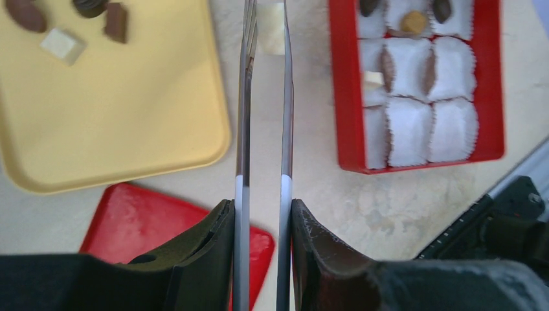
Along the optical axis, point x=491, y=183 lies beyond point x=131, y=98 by 120mm.
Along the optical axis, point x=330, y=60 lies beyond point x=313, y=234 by 258mm.
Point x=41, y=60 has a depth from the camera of 279mm.
